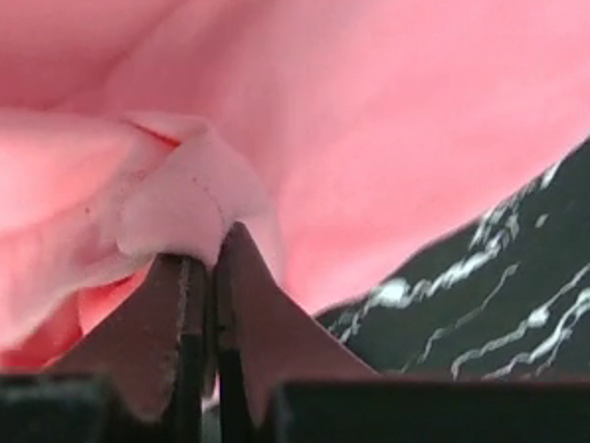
Does the spot at (329, 97) or the spot at (428, 305) sit farther from the camera? Answer: the spot at (428, 305)
how far is it the spot at (329, 97) to the spot at (428, 305)
Give it in centimeters. Answer: approximately 9.8 cm
Is the spot at (179, 105) out past 8 cm from the camera? (yes/no) Answer: yes
Tell me the distance between the camera and the spot at (272, 56). Give it in centimeters. Answer: approximately 18.8 cm
